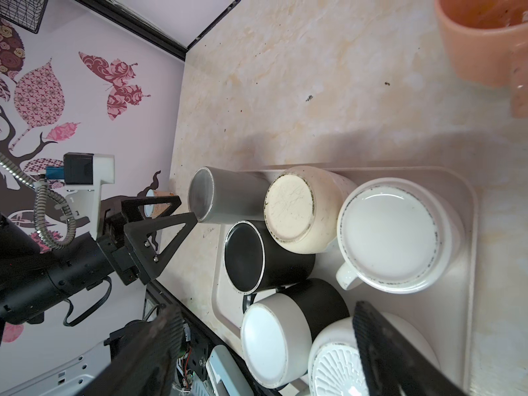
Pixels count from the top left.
Input: From the camera, which is not to the left of the other, the white mug at <400, 227> or the orange mug at <510, 42>?
Output: The orange mug.
Input: Knock the white mug at <400, 227> into the orange mug at <510, 42>: which way does the orange mug at <510, 42> go on camera, left or right?
Output: Right.
Input: If you cropped rows off the bottom of the photo one at a time, which of the orange mug at <510, 42> or the white mug at <400, 227> would disappear first?
Output: The white mug.
